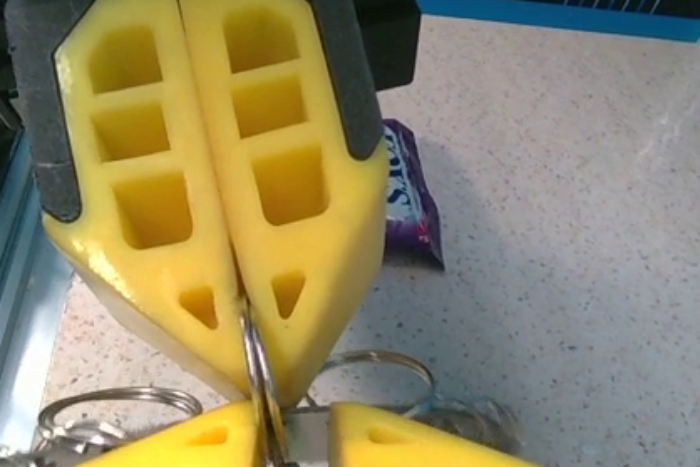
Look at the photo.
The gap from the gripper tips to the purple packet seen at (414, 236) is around 32.5 cm.
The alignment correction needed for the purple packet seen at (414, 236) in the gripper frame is 7.5 cm to the right and 13.3 cm down.
